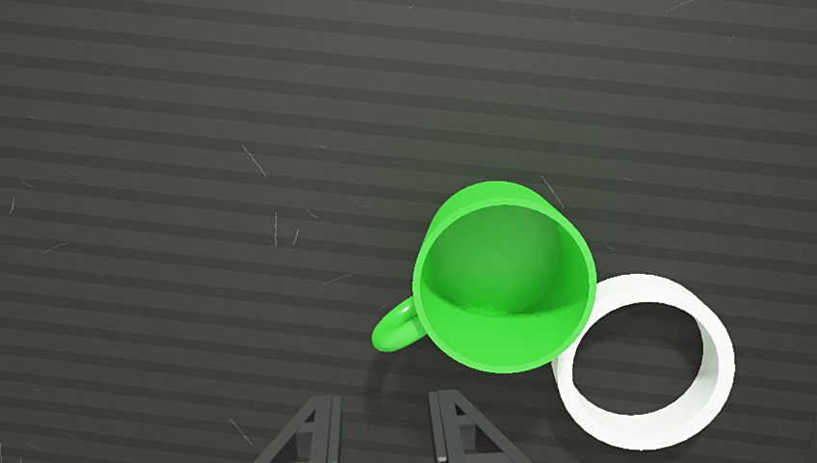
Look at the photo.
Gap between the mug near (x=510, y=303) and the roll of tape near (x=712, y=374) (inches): 0.5 inches
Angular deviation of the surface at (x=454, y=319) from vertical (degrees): 3 deg
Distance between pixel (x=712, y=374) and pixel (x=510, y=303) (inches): 4.5 inches
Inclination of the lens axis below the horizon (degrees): 77 deg
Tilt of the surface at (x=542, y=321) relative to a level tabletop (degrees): 87 deg
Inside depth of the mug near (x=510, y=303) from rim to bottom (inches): 2.5 inches
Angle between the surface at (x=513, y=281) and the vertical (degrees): 90 deg
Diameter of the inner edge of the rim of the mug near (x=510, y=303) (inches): 3.0 inches
